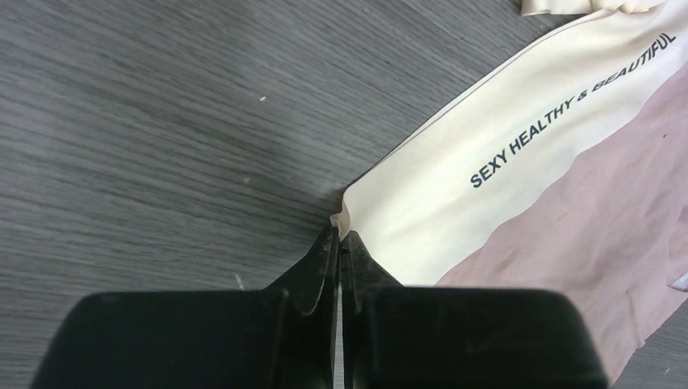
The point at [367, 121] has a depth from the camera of 14.0 cm.
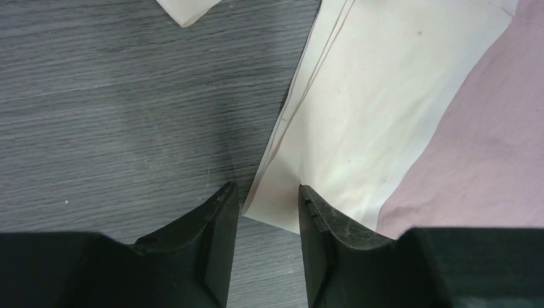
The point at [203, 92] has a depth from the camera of 13.3 cm.
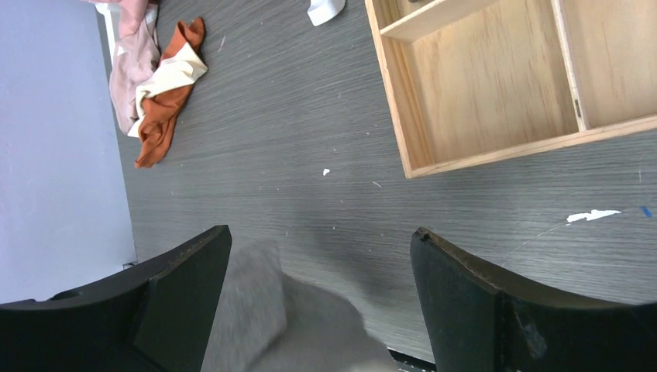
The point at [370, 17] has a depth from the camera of 25.6 cm.
